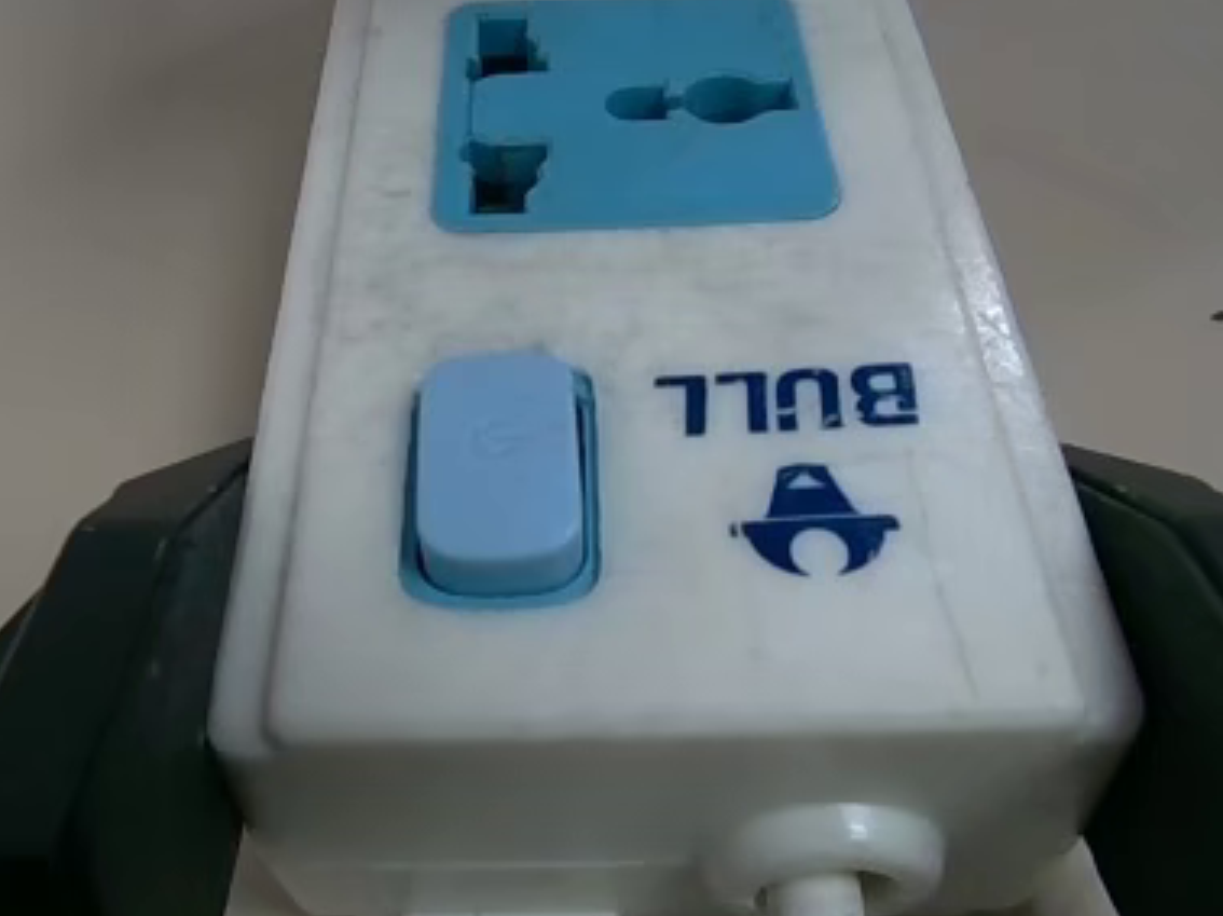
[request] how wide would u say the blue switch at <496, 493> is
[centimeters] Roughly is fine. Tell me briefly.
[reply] The real width of the blue switch at <496, 493> is roughly 1 cm.
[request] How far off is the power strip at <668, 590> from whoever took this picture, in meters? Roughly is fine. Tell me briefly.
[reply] The camera is separated from the power strip at <668, 590> by 0.08 m.
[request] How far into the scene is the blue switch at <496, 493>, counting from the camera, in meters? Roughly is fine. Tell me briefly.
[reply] The z-distance from the camera to the blue switch at <496, 493> is 0.08 m.
